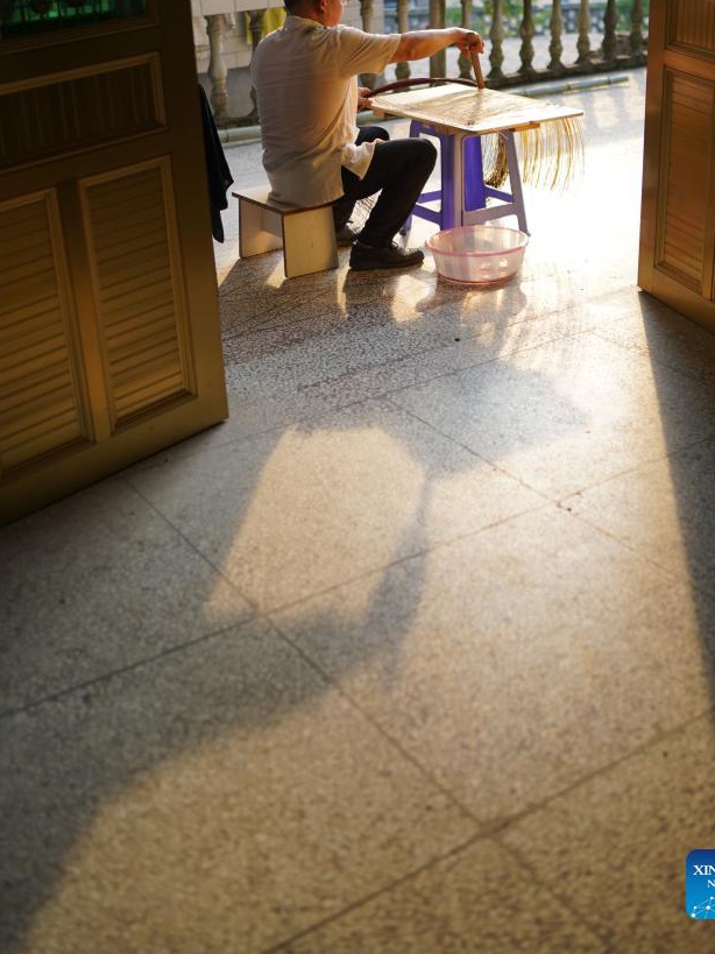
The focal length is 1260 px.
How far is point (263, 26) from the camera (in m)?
8.578
